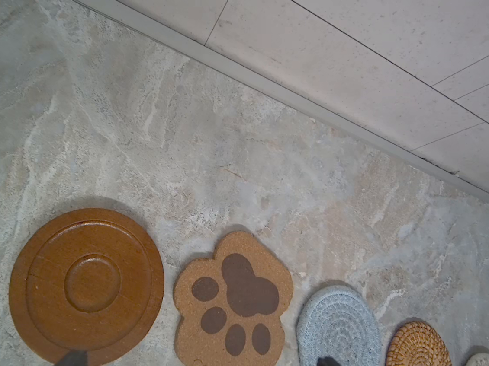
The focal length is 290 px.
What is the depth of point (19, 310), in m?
0.202
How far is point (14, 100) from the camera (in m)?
0.232
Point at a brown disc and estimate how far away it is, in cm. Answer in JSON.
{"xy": [87, 276], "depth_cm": 22.3}
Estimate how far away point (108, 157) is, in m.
0.251
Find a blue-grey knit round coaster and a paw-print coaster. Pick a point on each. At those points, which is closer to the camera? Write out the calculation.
Blue-grey knit round coaster: pixel (338, 332), depth ≈ 29.9 cm
Paw-print coaster: pixel (234, 291), depth ≈ 26.6 cm
Depths: 26.6 < 29.9
Answer: paw-print coaster
